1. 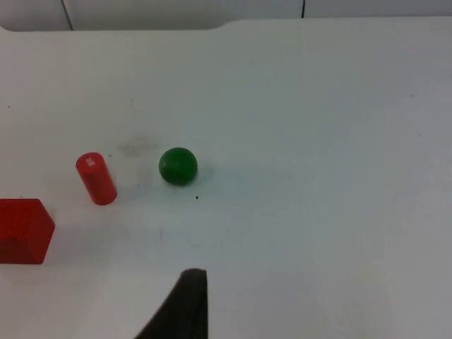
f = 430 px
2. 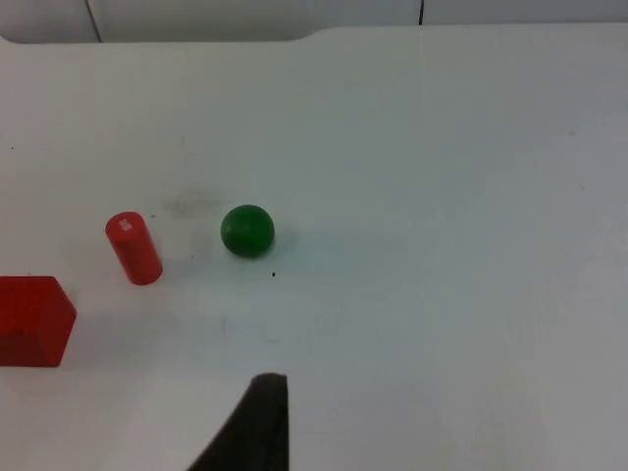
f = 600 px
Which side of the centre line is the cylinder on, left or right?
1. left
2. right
1
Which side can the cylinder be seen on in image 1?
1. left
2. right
1
